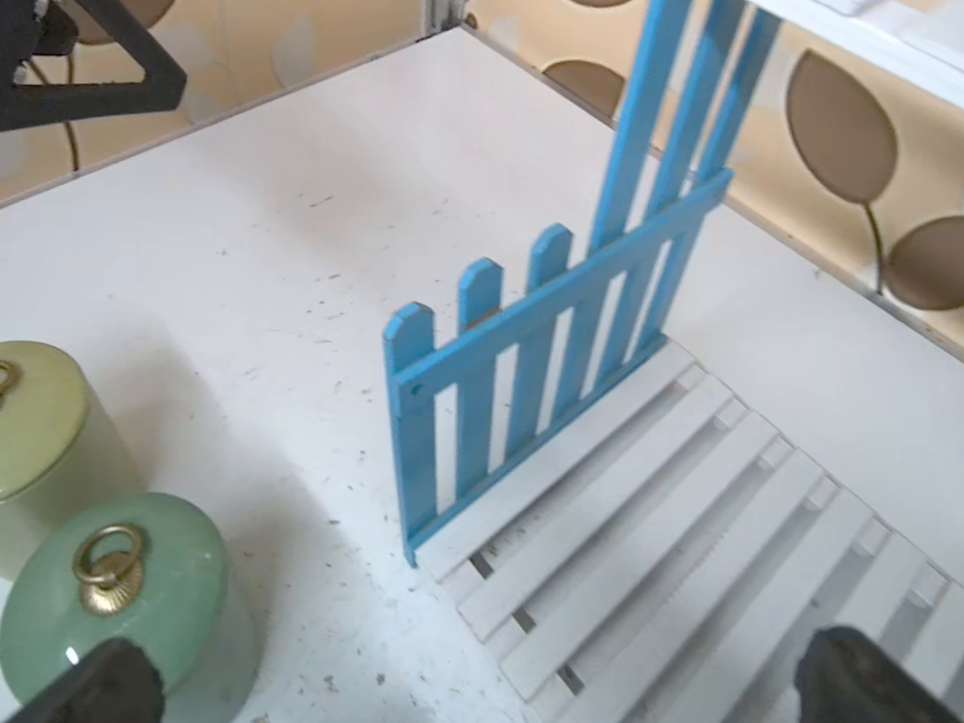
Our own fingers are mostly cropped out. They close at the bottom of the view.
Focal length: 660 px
Prompt: Does the end effector need a leftward or rightward shift to align with the sage-green canister at x=7, y=454?
Response: It's left for the sage-green canister at x=7, y=454.

Prompt: Is the gripper going to be short of the sage-green canister at x=7, y=454 even after moving 4 in in the direction it points?
Response: Yes.

